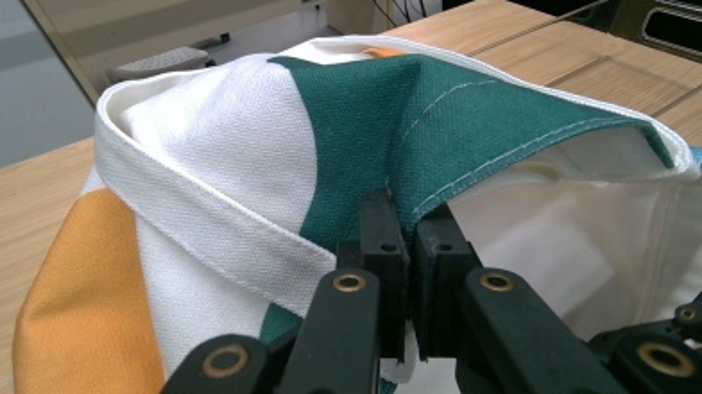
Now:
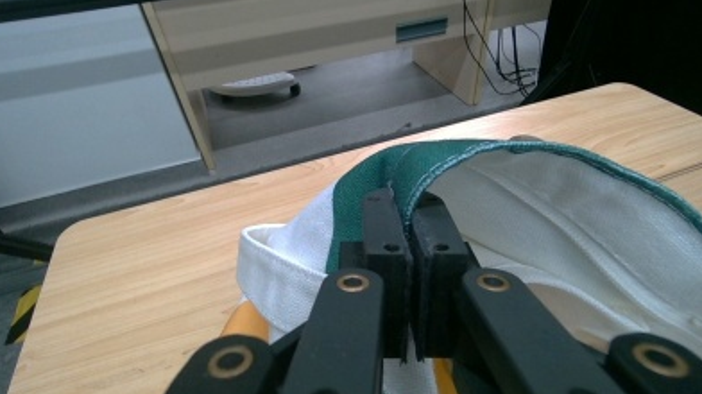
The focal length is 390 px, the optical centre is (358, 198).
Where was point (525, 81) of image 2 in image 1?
hidden
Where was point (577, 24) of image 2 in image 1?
out of view
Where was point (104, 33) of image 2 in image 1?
out of view
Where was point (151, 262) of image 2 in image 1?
[47, 201]
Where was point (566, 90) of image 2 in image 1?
hidden
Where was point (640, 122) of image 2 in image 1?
[500, 26]
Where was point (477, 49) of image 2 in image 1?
[383, 1]
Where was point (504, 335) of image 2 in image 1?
on the gripper
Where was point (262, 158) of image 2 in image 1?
hidden
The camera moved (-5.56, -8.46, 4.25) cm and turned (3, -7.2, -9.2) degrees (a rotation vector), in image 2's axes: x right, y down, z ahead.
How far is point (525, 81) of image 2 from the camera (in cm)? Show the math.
Match in image 1: hidden, so can't triangulate
Depth ≈ 179.0 cm
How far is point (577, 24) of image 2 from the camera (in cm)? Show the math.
Match in image 1: out of view, so can't triangulate
Depth ≈ 130.3 cm
